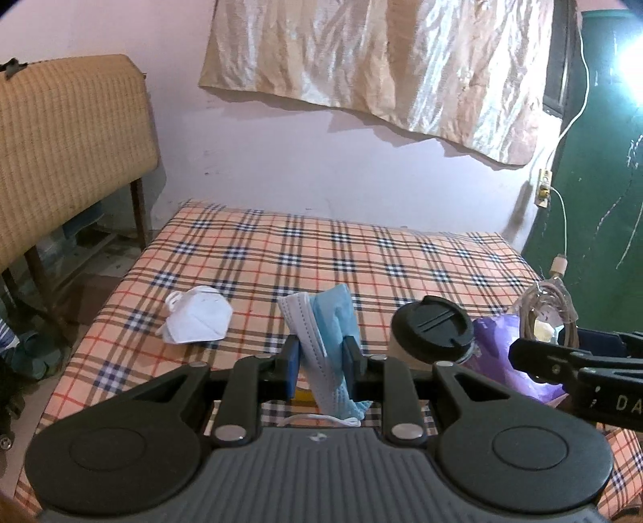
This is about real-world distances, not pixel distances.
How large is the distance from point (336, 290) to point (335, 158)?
0.962 metres

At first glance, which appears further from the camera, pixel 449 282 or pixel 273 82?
pixel 273 82

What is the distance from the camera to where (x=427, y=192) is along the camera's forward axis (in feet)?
3.532

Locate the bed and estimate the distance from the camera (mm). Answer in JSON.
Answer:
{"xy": [362, 258], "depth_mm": 566}

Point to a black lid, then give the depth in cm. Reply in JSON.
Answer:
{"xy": [432, 330], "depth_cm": 26.1}

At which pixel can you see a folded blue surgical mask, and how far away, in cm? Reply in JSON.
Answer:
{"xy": [328, 322], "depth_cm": 14.7}

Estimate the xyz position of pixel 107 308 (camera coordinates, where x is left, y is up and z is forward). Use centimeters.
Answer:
(30.9, -4.8, 35.6)

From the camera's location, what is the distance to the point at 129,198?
105.8 cm

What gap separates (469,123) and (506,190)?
0.338 m

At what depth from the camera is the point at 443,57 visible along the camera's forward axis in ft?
2.495

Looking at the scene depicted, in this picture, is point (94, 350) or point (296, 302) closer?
point (296, 302)

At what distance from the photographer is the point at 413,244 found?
2.103ft

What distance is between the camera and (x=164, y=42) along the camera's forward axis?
73.1 cm

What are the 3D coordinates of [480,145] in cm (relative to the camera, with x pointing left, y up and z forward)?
(-59.8, 48.8, 93.6)

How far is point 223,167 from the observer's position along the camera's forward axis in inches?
40.77

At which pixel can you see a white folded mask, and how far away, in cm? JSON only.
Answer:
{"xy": [199, 322], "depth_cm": 33.2}

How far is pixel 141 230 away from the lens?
1041 millimetres

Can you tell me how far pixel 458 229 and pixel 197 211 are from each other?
1.005m

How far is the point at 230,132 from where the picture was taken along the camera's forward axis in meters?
0.961

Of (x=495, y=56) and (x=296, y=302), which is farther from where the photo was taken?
(x=495, y=56)

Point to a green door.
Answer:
[603, 201]

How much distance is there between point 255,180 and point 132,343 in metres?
0.864
